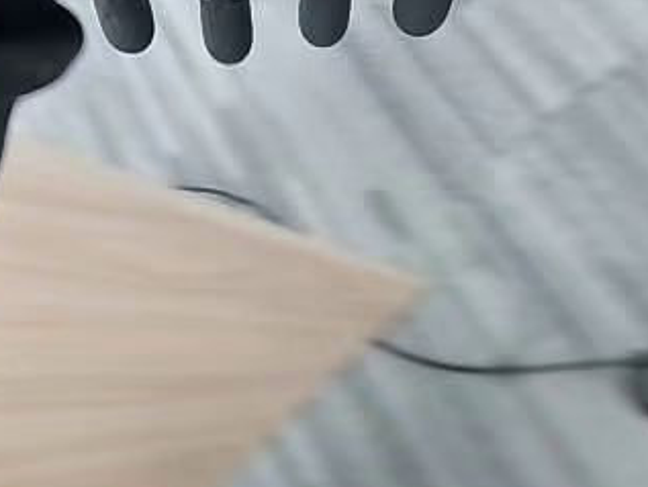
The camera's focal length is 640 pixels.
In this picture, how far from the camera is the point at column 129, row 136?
0.840 m
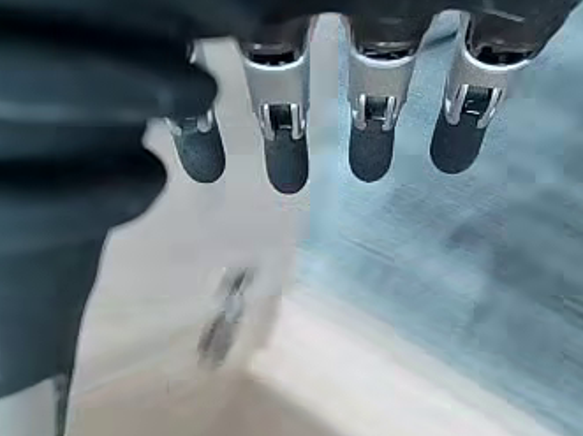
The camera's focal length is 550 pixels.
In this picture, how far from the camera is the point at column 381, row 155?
0.203 m
